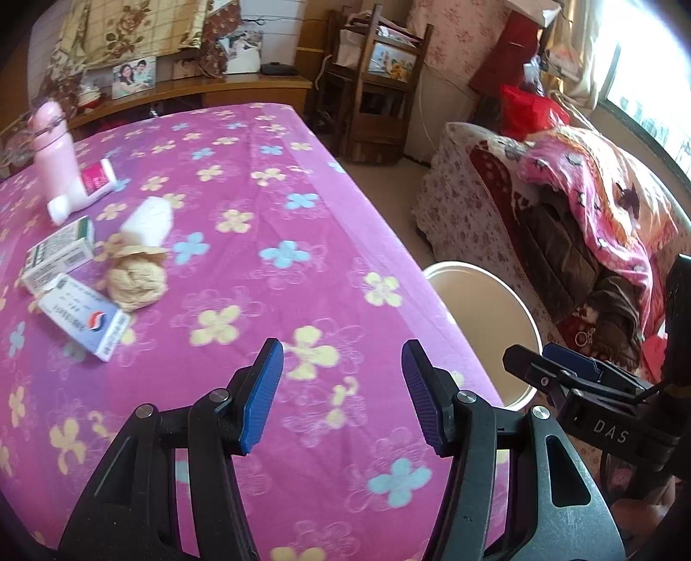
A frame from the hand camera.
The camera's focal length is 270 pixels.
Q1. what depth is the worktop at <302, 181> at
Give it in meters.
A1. Roughly 0.330 meters.

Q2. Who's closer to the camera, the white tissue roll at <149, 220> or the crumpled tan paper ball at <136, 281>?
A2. The crumpled tan paper ball.

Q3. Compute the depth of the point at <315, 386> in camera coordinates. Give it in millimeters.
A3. Roughly 174 millimeters.

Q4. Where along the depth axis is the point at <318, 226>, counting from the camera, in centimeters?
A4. Roughly 27.9 centimeters.

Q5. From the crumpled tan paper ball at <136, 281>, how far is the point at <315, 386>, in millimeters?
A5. Roughly 154 millimeters.

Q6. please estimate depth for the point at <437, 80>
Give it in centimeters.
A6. Roughly 112.2 centimeters.

